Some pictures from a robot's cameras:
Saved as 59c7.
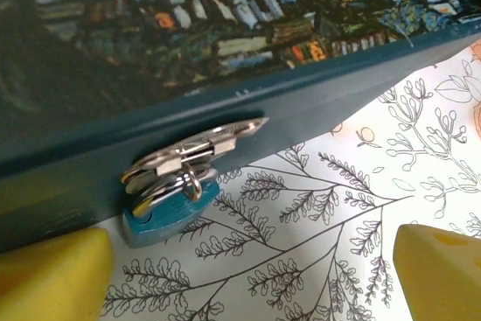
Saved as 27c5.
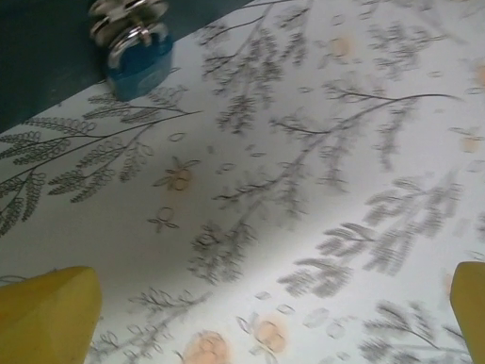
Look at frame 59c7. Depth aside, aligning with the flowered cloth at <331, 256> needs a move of 2.8 centimetres to the right and 2.5 centimetres down.
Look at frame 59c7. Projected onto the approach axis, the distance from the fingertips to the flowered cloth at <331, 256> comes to 1.7 centimetres.
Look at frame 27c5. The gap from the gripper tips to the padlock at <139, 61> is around 8.0 centimetres.
